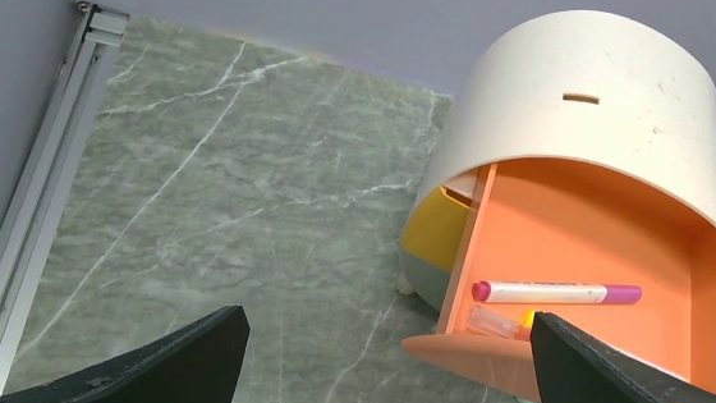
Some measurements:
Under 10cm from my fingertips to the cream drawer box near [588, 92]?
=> no
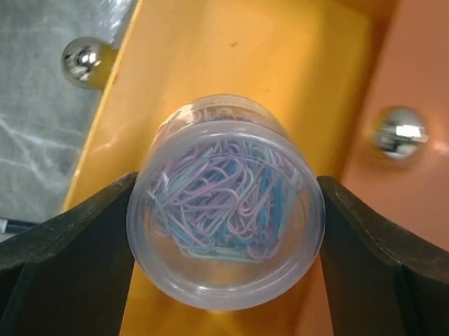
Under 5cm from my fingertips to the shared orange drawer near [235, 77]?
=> no
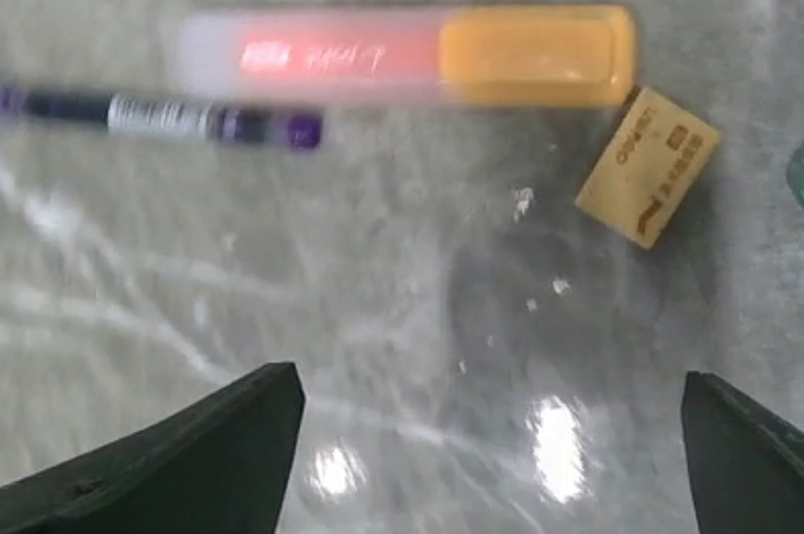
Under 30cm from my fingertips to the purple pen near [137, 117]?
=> yes
